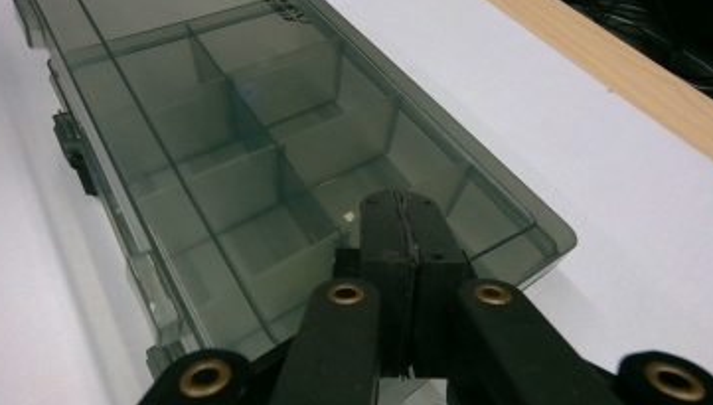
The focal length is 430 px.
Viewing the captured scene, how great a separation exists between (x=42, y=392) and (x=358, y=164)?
0.16 m

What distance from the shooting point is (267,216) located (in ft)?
0.66

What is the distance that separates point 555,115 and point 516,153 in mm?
47

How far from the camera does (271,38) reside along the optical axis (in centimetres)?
22.5

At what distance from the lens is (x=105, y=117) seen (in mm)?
174

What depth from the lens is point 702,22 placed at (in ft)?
4.94

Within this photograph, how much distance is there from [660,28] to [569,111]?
168.4 centimetres

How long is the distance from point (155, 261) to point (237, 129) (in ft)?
0.33

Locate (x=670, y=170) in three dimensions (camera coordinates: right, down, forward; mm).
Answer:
(181, -18, 244)

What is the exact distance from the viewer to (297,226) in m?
0.20

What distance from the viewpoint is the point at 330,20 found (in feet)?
0.73

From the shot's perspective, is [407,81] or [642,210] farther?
[642,210]

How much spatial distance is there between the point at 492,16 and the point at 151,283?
11.98 inches

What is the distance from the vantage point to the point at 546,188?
229 millimetres

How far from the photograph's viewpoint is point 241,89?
0.21 m

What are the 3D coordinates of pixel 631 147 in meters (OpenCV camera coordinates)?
(0.164, -0.033, 0.254)

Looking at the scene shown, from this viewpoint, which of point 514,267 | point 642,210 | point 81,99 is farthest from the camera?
point 642,210

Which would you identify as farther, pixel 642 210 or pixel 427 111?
pixel 642 210

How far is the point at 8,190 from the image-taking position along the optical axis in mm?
198

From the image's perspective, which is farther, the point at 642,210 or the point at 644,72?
the point at 644,72

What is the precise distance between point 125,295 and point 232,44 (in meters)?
0.13

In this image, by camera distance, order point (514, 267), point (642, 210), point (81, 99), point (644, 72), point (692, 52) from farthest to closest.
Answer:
point (692, 52) > point (644, 72) > point (642, 210) > point (81, 99) > point (514, 267)

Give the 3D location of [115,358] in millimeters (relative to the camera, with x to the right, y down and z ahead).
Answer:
(-91, 59, 161)
